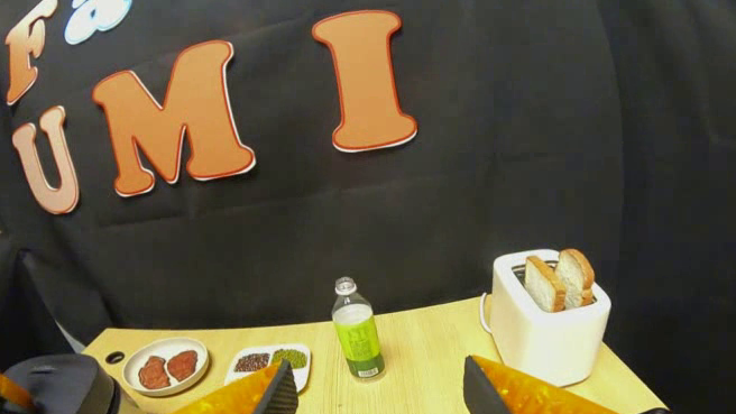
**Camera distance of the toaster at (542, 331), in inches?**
14.9 in

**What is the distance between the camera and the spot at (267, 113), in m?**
0.687 m

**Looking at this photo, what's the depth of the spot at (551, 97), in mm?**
681 mm

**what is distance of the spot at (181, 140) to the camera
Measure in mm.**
693 mm

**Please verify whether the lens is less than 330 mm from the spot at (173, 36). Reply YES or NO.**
NO

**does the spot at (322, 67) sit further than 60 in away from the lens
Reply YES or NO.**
NO

